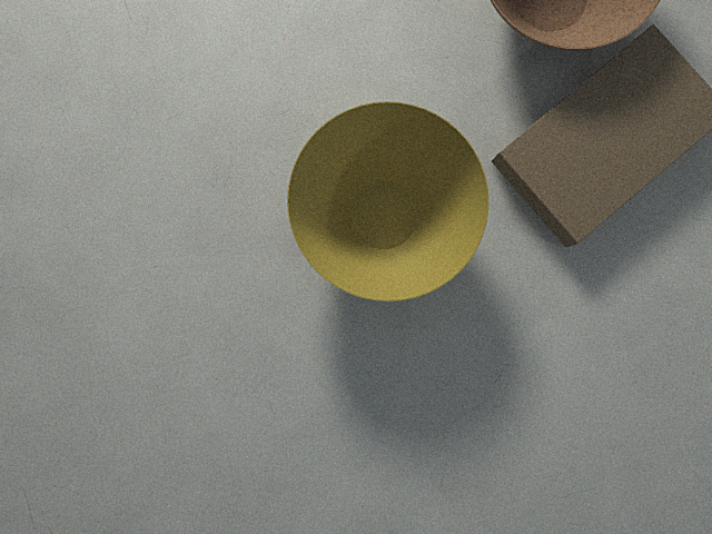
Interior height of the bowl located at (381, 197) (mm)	82
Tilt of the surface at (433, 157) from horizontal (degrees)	56
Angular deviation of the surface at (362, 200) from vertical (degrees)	90
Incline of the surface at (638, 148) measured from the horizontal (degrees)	0
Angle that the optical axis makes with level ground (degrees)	86
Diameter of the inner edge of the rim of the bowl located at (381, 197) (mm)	174
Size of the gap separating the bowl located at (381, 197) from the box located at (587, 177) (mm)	52
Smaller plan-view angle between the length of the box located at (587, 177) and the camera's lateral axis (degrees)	40
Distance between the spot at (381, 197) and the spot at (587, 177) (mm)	200
